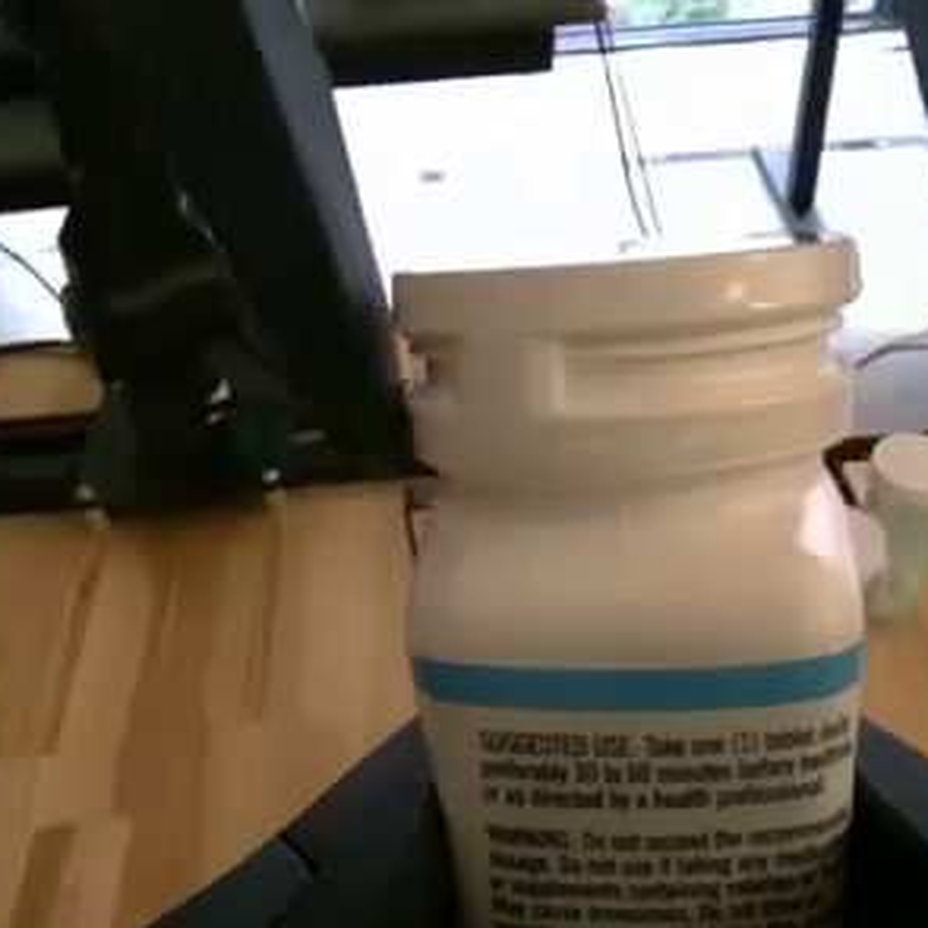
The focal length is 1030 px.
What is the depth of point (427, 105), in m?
3.106
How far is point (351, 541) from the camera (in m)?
0.583
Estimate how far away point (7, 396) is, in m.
0.686
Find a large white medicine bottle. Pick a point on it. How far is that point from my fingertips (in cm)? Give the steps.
Where the fingertips would meet: at (633, 746), depth ≈ 10.9 cm
Large white medicine bottle: at (632, 475), depth ≈ 7.3 cm
Forward = object depth - fingertip depth = 7.3 - 10.9 = -3.6 cm
Right of the fingertips ≈ -0.4 cm
Down from the fingertips ≈ -2.5 cm
Total distance = √(forward² + right² + down²) = √((-3.6)² + (-0.4)² + (-2.5)²) = 4.4 cm
